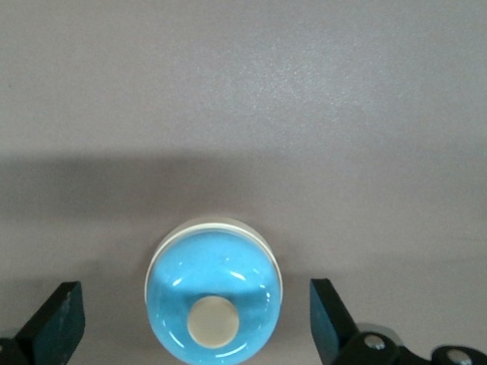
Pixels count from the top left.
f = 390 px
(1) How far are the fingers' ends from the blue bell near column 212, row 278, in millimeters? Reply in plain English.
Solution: Straight-line range from the fingertips to the blue bell near column 212, row 278: 24 millimeters.
